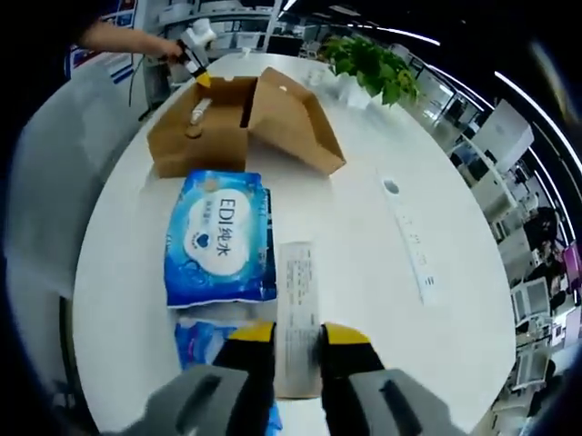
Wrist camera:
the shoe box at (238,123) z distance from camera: 36.0 centimetres
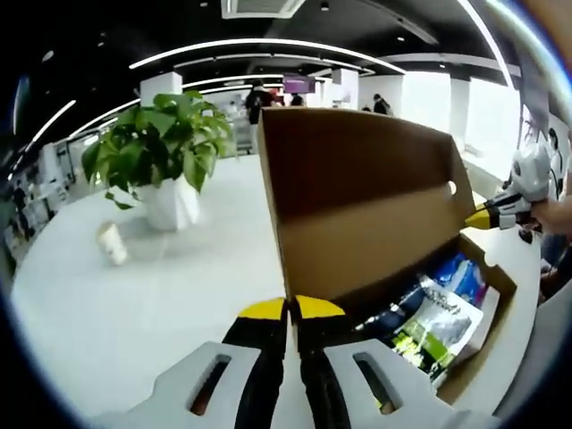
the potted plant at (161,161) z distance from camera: 27.9 centimetres
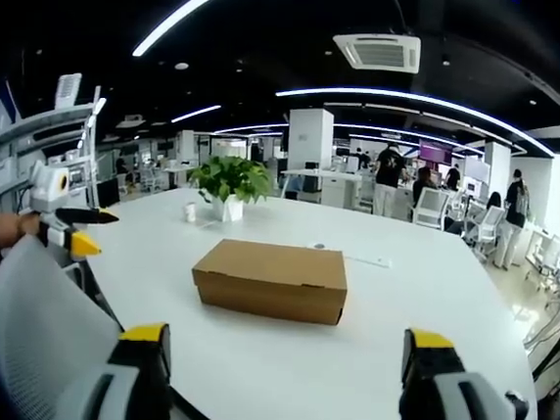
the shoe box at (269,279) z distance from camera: 34.7 centimetres
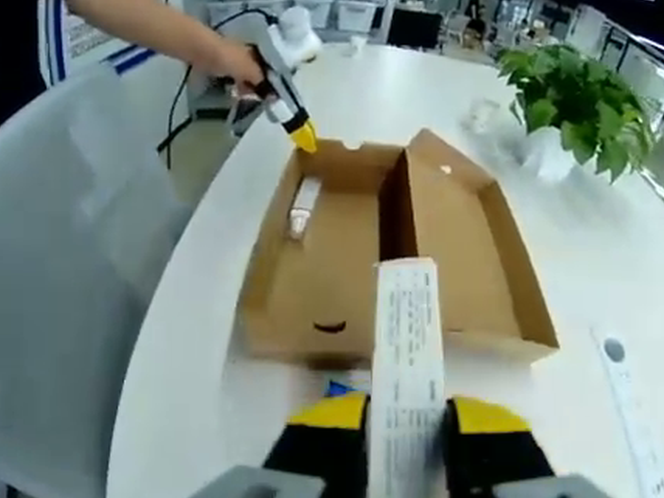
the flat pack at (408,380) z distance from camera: 11.4 centimetres
